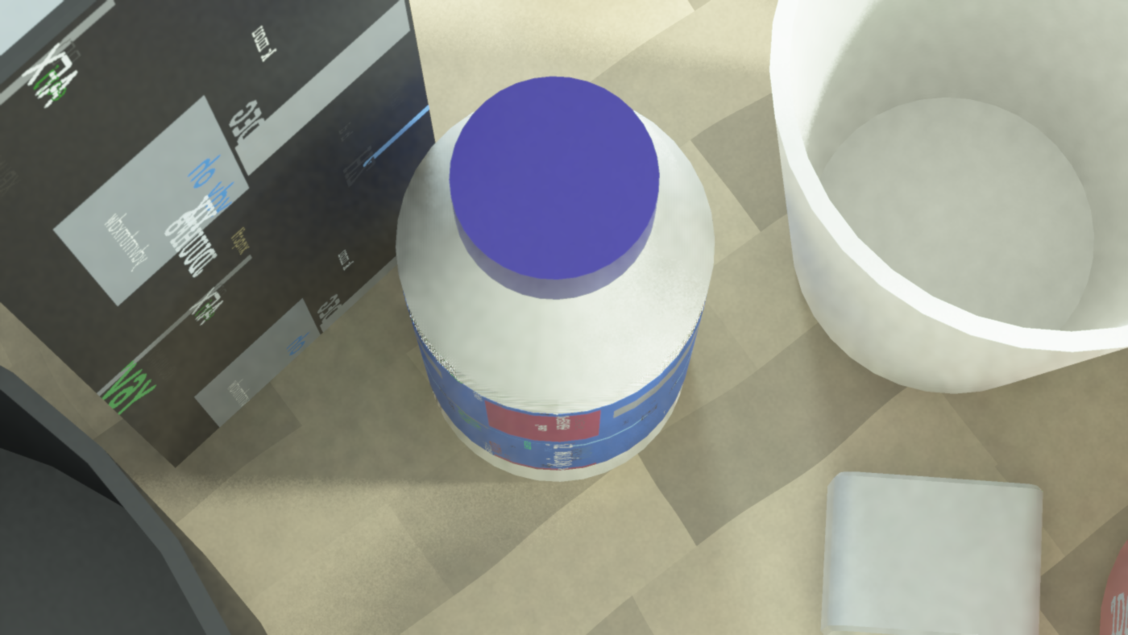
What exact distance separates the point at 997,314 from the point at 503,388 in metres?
0.13

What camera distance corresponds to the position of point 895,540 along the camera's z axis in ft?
1.44

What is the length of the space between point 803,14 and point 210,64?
0.11 meters

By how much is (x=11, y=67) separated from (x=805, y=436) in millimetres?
230

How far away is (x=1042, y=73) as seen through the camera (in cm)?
45.1

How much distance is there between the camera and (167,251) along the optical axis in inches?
13.87

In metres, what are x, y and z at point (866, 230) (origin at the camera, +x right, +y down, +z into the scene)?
(0.059, -0.017, 0.465)

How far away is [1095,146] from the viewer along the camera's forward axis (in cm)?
45.5

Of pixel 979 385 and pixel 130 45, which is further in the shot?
pixel 979 385

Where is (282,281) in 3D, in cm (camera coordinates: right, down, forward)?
(-4.9, -0.6, 41.3)

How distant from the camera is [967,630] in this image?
1.423 ft

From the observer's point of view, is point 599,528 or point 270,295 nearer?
point 270,295

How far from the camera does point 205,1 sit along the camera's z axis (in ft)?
0.95

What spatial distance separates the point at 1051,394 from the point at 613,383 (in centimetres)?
12.5

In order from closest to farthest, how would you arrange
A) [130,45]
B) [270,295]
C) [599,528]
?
1. [130,45]
2. [270,295]
3. [599,528]

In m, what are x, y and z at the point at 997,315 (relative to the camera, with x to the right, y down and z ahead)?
(0.084, 0.000, 0.461)

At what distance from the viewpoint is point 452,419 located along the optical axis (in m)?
0.44

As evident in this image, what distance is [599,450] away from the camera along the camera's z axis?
429 millimetres

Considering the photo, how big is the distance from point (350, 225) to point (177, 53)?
12.5cm

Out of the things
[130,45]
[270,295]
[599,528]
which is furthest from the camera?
[599,528]

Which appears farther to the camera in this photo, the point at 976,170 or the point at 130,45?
the point at 976,170

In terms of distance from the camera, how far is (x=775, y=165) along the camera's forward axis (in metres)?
0.47
